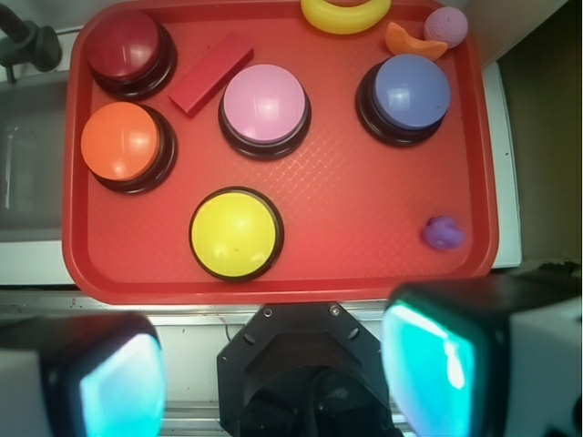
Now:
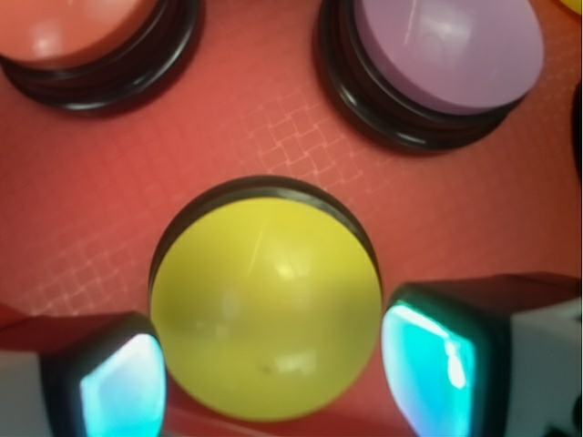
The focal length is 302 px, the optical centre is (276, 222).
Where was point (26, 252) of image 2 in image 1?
[131, 257]
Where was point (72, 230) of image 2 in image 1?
[148, 240]
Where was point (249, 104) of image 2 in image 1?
[203, 161]
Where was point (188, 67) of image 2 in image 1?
[173, 156]
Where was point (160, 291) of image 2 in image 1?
[193, 241]
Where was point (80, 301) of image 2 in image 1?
[161, 269]
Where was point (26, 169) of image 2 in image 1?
[120, 222]
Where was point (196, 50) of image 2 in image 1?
[173, 148]
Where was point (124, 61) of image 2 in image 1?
[150, 165]
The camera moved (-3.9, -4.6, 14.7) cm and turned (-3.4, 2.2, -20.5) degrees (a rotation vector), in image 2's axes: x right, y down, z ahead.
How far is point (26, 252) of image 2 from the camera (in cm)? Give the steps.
In image 1: (131, 257)
Lens distortion: too large to triangulate
Depth ≈ 11.5 cm
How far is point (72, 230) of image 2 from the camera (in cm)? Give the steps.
In image 1: (148, 240)
Lens distortion: too large to triangulate
Depth ≈ 11.5 cm
